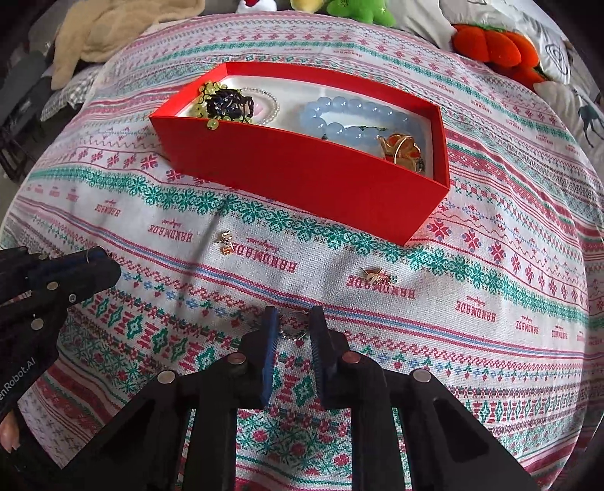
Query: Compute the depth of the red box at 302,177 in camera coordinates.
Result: 11.9 cm
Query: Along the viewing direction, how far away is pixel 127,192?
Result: 14.6 cm
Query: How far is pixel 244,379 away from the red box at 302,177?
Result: 10.0 cm
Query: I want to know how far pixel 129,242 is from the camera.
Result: 13.7 cm
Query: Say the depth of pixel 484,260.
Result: 12.7 cm
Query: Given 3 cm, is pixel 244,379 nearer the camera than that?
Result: no
